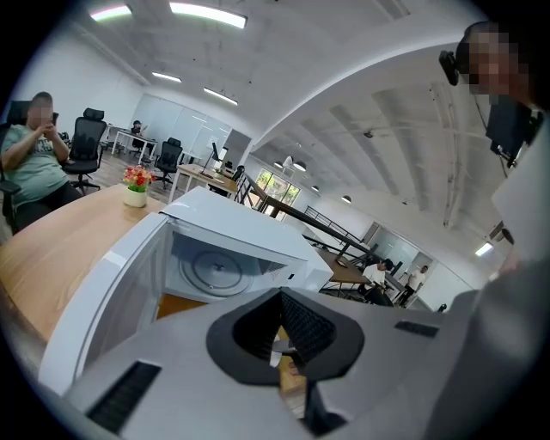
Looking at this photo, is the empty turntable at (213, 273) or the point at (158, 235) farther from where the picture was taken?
empty turntable at (213, 273)
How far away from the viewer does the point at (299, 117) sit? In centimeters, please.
149.1
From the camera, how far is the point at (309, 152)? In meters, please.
5.015
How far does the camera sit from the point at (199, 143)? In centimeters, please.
371.2
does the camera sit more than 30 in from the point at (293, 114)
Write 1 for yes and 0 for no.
1
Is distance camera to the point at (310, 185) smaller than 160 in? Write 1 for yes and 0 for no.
0
